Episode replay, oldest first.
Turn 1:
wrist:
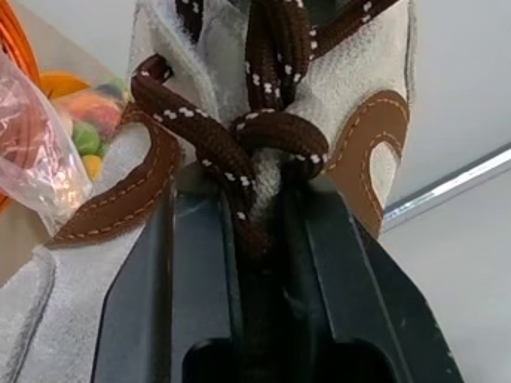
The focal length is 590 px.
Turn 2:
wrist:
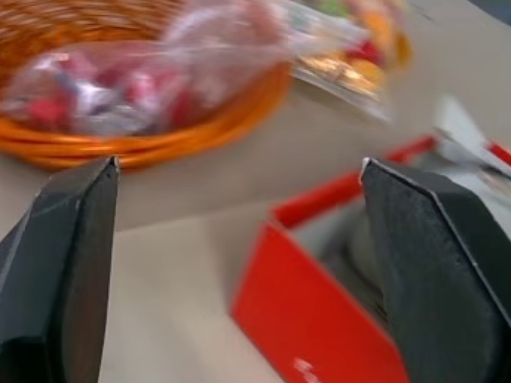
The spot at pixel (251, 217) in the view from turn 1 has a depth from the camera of 9.0 cm.
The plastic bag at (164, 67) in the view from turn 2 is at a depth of 34.6 cm.
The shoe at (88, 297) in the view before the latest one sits 9.2 cm from the camera.
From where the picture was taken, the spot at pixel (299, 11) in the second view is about 37.1 cm away.
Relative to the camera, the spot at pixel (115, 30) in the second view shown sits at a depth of 45.1 cm.
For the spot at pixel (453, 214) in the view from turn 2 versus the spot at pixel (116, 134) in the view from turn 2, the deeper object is the spot at pixel (116, 134) in the view from turn 2.
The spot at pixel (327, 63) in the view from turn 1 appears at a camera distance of 10.1 cm.
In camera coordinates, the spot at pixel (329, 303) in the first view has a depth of 6.7 cm.
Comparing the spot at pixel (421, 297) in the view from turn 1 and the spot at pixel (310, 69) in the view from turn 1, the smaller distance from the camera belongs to the spot at pixel (421, 297) in the view from turn 1.
